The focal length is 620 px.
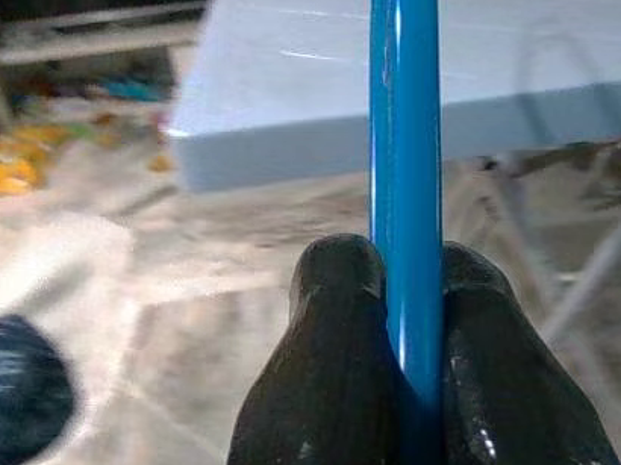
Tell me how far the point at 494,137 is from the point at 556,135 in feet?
0.138

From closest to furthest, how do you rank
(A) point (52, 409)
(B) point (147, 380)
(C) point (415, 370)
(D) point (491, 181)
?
(C) point (415, 370), (A) point (52, 409), (D) point (491, 181), (B) point (147, 380)

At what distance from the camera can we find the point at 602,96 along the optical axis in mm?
377

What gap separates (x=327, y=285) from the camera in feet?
0.256

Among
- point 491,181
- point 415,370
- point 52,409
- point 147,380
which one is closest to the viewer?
point 415,370

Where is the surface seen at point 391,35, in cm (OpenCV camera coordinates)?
(1.2, -2.9, 9.0)

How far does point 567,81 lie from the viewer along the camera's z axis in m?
0.383

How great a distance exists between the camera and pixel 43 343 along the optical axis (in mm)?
375

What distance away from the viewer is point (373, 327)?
0.071 meters

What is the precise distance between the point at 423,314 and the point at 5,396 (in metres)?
0.315

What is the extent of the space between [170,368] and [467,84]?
3.186 ft

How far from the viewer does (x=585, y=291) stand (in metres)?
0.711

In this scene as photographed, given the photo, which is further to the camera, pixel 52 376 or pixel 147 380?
pixel 147 380

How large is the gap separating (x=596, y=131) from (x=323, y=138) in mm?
180

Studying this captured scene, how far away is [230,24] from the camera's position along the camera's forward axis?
593 millimetres

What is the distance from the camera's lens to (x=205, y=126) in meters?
0.389

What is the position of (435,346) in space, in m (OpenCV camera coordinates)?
(0.014, 0.013, 0.069)

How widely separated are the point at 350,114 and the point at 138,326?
42.16 inches

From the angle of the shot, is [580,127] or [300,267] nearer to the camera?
[300,267]

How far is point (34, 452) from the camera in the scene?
348 mm

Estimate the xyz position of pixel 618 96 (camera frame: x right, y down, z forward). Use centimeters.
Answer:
(19.8, -8.8, 37.7)

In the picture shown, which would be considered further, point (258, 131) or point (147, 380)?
point (147, 380)
